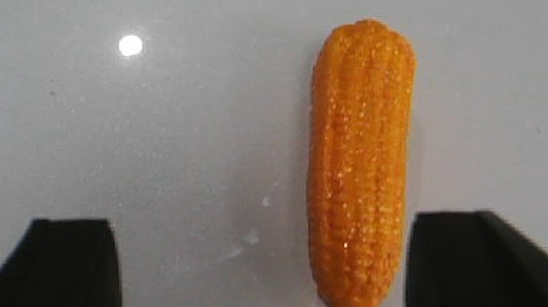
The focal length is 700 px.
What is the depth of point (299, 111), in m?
0.347
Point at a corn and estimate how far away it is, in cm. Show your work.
Location: (367, 63)
Endpoints: (309, 170), (405, 177)
Span in the image = √((405 − 309)² + (177 − 170)²) = 96 px
True span ≈ 4.0 cm
Depth = focal length × true span ÷ span in the image = 700 × 4.0 ÷ 96 = 29.2 cm
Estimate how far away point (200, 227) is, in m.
0.318
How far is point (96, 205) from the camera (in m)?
0.322
